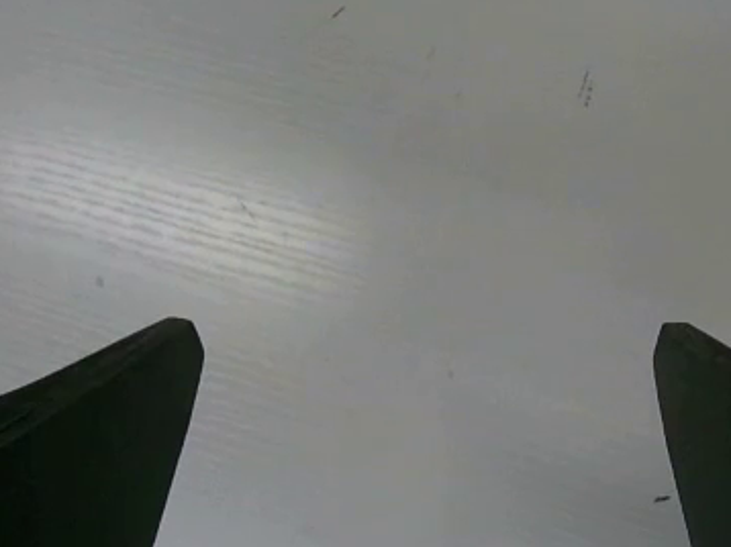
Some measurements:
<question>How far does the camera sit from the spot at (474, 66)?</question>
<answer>34.9 cm</answer>
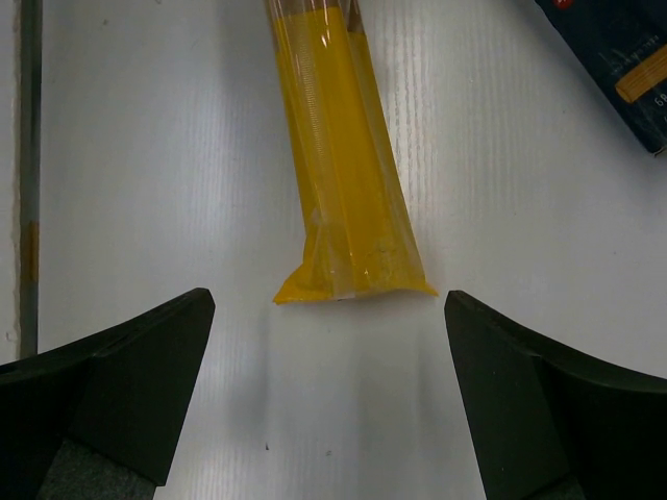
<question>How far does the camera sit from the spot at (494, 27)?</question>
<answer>23.9 cm</answer>
